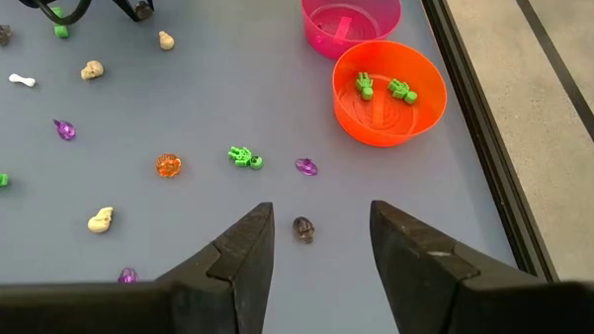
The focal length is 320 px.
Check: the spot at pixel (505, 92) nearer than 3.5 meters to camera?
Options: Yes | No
Yes
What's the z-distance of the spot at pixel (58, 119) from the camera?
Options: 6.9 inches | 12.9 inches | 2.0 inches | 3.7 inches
12.9 inches
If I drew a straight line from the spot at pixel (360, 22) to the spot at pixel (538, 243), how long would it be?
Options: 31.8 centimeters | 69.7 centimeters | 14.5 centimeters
31.8 centimeters
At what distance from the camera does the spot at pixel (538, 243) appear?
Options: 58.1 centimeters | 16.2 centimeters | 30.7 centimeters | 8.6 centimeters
30.7 centimeters
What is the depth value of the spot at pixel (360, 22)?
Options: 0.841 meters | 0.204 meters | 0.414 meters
0.414 meters
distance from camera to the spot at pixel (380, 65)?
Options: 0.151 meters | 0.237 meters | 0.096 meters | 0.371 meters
0.371 meters
